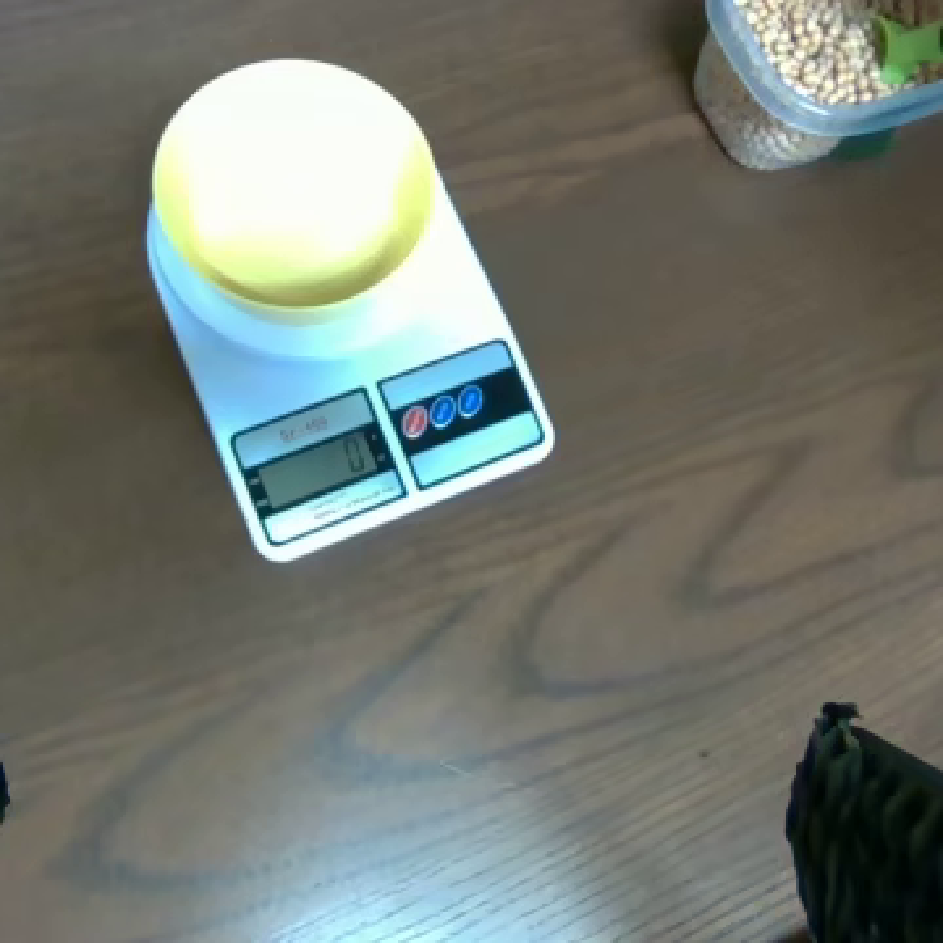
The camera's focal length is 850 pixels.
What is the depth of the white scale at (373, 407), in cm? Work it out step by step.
Physical size ≈ 14.9 cm
Edge pixels: (200, 394), (489, 282)
Size in pixels = √((489 − 200)² + (394 − 282)²) = 310 px
Depth = focal length × physical size / size in pixels = 850 × 14.9 / 310 = 40.9 cm
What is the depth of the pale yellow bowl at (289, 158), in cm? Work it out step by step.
Physical size ≈ 11.1 cm
Edge pixels: (201, 90), (386, 275)
Size in pixels = √((386 − 201)² + (275 − 90)²) = 262 px
Depth = focal length × physical size / size in pixels = 850 × 11.1 / 262 = 36.0 cm
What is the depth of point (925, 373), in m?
0.458
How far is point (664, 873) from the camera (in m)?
0.379
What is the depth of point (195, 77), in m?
0.459
